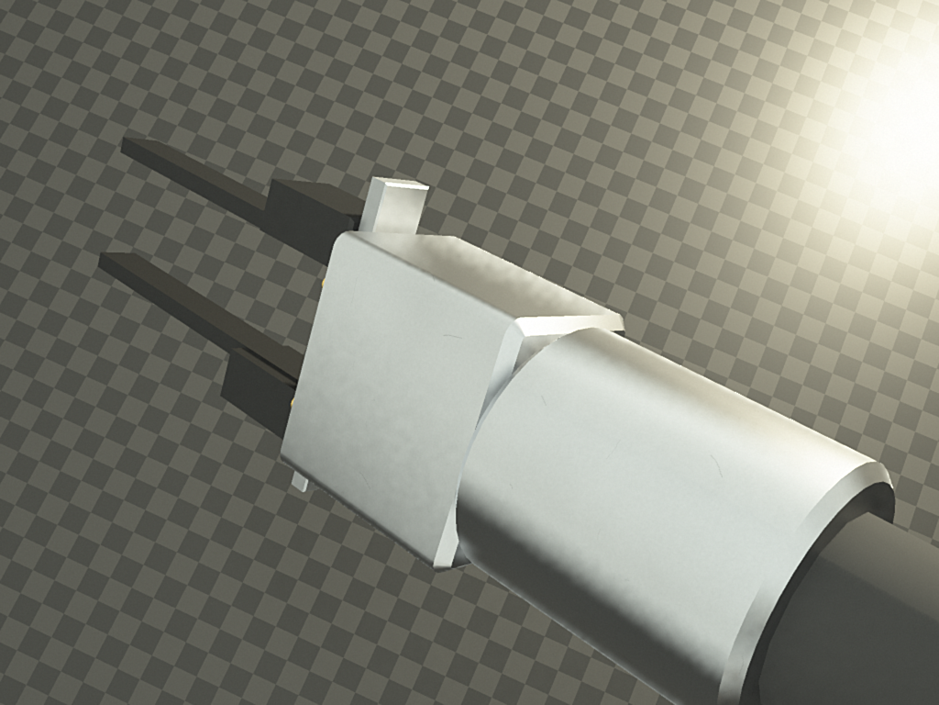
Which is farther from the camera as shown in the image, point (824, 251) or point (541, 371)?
point (824, 251)

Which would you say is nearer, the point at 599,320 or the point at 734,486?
the point at 734,486

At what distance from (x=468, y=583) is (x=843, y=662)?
1.205ft

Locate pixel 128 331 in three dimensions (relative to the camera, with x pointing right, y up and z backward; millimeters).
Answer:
(-178, 11, -601)

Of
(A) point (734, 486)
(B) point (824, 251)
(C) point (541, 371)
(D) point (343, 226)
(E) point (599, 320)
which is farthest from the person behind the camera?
(B) point (824, 251)

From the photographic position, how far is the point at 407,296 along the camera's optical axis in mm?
270

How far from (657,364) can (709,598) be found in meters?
0.058

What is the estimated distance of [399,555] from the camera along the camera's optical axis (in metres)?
0.568

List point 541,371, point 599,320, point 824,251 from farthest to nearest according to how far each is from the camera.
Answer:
point 824,251 → point 599,320 → point 541,371

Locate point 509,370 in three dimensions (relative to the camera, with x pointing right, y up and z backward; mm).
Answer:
(9, -4, -255)

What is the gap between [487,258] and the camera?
303mm

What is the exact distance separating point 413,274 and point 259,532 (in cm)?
33.3

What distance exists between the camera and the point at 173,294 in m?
0.362

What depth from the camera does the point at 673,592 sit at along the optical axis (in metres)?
0.219

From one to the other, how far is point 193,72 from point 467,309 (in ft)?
1.442

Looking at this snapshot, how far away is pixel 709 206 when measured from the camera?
2.037ft

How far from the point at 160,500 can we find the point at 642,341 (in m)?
0.260

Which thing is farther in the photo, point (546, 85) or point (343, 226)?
point (546, 85)

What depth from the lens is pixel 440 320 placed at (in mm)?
264

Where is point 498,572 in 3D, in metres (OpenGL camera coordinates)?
(0.006, -0.049, -0.256)

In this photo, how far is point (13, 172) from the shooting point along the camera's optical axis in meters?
0.626

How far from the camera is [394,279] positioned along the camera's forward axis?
0.273m

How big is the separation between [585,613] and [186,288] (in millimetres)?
192
